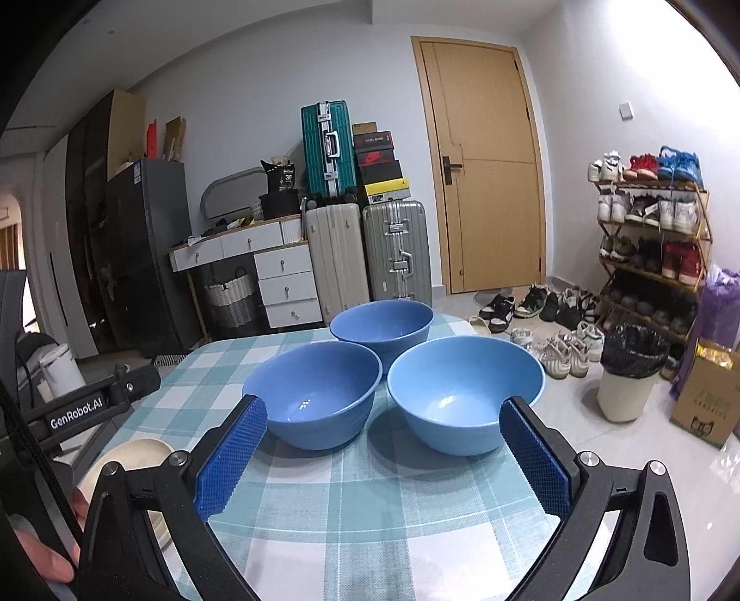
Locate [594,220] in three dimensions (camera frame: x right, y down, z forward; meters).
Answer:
(1.432, -0.676, 1.443)

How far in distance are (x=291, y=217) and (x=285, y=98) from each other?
3.566ft

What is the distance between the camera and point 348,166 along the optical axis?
1.42 m

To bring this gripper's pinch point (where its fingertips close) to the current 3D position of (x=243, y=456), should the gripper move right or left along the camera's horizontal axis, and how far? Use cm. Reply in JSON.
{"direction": "left", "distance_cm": 5.0}

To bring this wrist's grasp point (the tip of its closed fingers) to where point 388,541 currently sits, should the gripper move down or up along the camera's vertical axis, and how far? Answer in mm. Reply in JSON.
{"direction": "down", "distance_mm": 160}

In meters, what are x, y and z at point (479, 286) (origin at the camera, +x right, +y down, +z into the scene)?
(0.770, -0.269, 2.179)

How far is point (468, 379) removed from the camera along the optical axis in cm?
35.3

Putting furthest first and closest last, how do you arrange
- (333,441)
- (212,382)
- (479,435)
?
(212,382), (333,441), (479,435)

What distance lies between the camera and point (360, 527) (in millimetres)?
213

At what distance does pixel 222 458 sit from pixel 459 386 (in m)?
0.33

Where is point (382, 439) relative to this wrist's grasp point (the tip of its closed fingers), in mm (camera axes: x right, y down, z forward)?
(-2, 108, 196)

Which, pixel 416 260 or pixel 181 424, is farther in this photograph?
pixel 416 260

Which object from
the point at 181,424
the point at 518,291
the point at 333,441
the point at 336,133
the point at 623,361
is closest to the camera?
the point at 333,441

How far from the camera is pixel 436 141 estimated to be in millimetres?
1742

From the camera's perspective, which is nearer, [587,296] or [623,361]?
[623,361]

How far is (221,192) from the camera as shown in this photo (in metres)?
1.72

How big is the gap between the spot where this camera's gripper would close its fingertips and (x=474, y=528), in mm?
183

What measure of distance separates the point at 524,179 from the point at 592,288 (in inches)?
39.27

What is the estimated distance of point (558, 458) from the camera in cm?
6.4

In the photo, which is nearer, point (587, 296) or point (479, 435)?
point (479, 435)

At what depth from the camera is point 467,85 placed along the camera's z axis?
1.55 metres

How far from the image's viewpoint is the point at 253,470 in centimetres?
28.3

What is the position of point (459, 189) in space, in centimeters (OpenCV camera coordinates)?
(55.9, -96.8, 188.6)

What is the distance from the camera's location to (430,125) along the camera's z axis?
1.69 m

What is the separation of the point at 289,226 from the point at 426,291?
88.6 centimetres

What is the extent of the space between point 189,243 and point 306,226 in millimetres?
777

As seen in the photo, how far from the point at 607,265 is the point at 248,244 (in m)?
2.14
